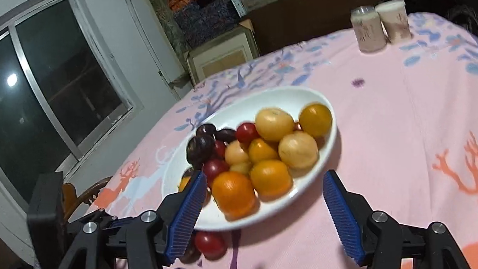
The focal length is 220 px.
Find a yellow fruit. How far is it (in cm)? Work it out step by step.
Pixel: (298, 150)
Endpoints: (278, 150), (317, 150)
Apparent span = 317 - 278 = 39 px
Actual span ≈ 4.0 cm
Distance = focal length · actual span / apparent span = 220 · 4.0 / 39 = 22.6 cm
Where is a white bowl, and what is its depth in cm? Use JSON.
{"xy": [291, 99], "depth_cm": 34.0}
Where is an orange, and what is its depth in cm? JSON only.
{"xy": [231, 189], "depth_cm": 19.6}
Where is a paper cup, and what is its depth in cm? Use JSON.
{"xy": [392, 15], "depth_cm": 35.4}
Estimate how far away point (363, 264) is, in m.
0.061
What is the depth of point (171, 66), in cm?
161.4
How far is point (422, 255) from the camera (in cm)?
5.7
